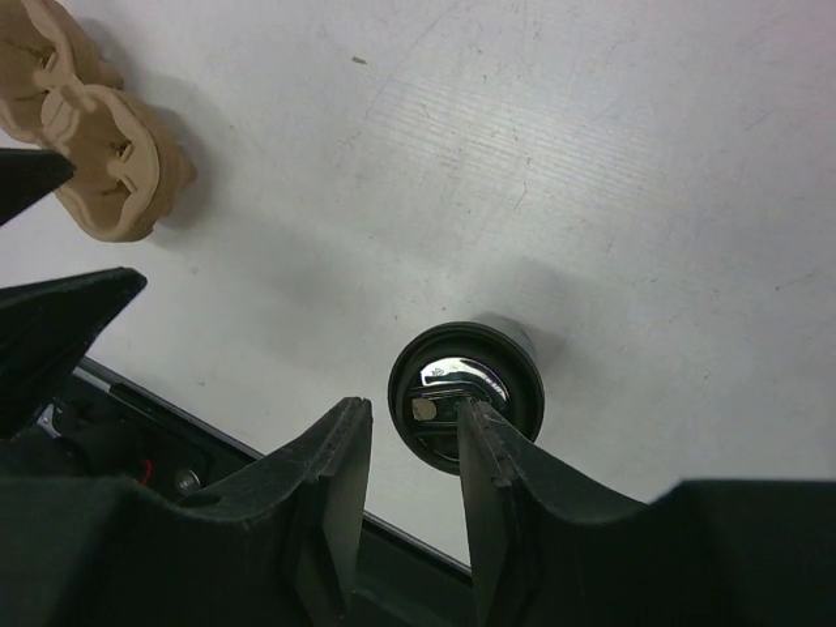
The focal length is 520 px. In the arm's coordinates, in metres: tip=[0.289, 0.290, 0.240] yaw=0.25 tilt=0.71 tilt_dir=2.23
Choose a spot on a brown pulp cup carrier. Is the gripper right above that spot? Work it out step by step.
Brown pulp cup carrier: at (62, 103)
Spot straight below the gripper: (516, 267)
Error right in the image ≈ -0.346 m
Error up in the image ≈ 0.119 m
Image right, in the arm's axes = (cos(yaw), sin(yaw)) = (cos(0.25), sin(0.25)) = (0.969, 0.247)
Image up, in the arm's axes = (-sin(yaw), cos(yaw)) = (-0.247, 0.969)
Move = error right × image right + error up × image up = -0.346 × (0.969, 0.247) + 0.119 × (-0.247, 0.969) = (-0.365, 0.030) m
Target = tip + move = (0.289, 0.290) + (-0.365, 0.030) = (-0.076, 0.320) m
Distance to move = √((-0.365)² + 0.030²) = 0.366 m
Lined up (within 0.02 m)? 0.366 ≥ 0.02, so no
